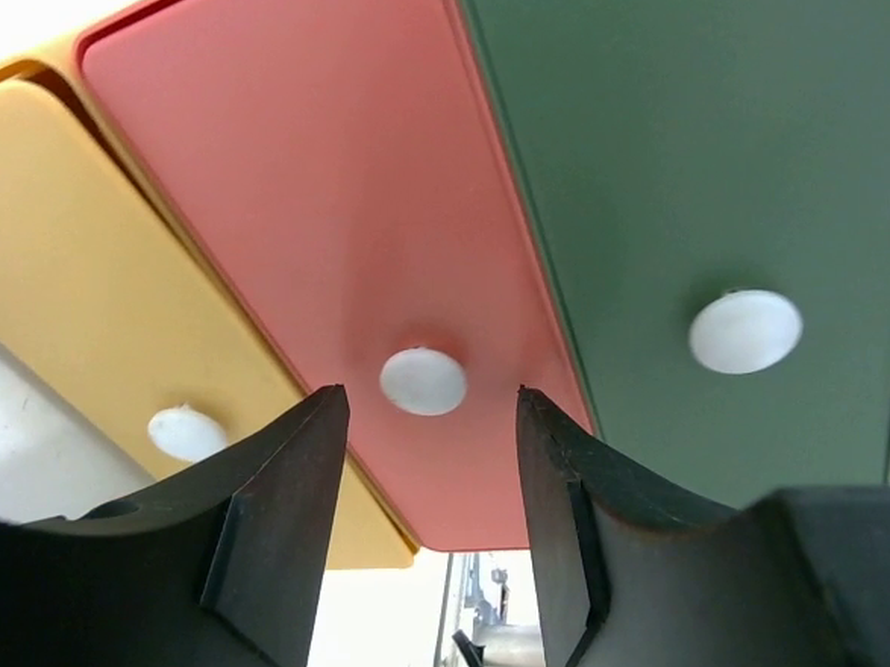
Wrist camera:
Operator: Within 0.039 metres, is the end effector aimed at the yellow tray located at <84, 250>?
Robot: Nope
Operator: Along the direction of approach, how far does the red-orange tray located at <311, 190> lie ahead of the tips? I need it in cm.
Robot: 1.5 centimetres
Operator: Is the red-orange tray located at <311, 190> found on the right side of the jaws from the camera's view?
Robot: Nope
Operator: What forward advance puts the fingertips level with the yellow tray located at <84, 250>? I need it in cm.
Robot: 1.6 centimetres
